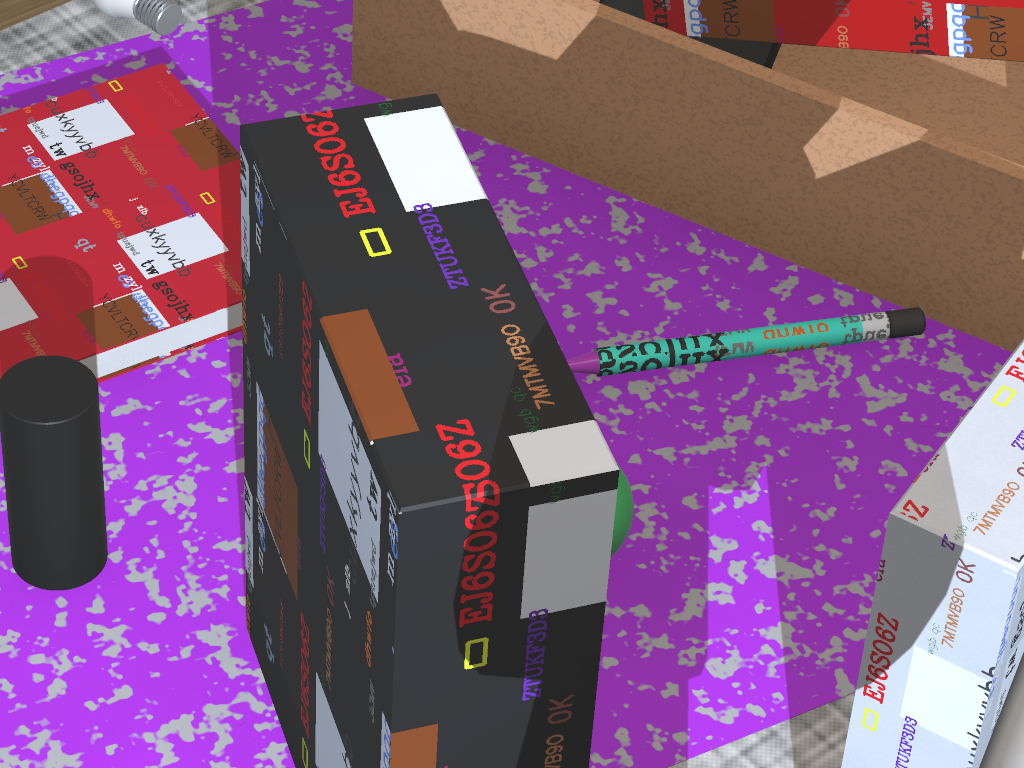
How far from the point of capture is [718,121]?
3.666 ft

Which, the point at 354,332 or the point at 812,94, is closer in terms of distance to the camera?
the point at 354,332

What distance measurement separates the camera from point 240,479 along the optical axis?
1.046m

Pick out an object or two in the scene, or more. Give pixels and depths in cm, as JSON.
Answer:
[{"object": "box", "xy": [411, 459], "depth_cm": 76.4}]

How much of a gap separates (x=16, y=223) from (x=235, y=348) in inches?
3.68

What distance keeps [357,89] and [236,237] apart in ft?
0.373

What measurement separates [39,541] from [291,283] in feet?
0.661

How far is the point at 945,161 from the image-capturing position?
107.4cm

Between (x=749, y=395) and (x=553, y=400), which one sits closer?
(x=553, y=400)

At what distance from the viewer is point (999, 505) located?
80.2cm

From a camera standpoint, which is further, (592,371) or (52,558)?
(592,371)

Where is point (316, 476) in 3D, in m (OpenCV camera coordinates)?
(-0.053, 0.025, 0.842)

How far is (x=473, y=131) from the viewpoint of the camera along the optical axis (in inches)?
46.63

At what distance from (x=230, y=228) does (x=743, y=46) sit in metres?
0.227

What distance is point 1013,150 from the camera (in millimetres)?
1188

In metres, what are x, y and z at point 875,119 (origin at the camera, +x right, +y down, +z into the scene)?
(0.126, -0.091, 1.082)

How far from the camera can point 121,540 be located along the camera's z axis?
102.3 cm

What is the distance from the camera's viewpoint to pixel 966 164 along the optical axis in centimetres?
107.0
